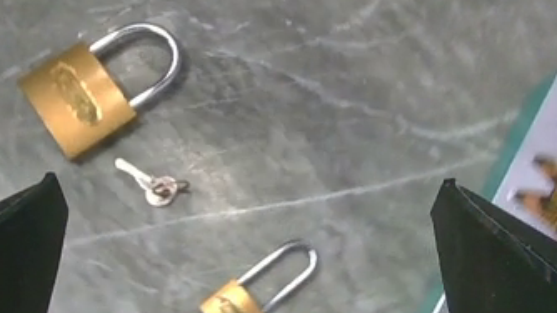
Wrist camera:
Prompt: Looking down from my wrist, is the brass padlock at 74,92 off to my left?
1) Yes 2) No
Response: 1

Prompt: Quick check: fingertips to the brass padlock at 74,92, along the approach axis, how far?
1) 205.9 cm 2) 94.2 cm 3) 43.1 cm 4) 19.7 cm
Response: 4

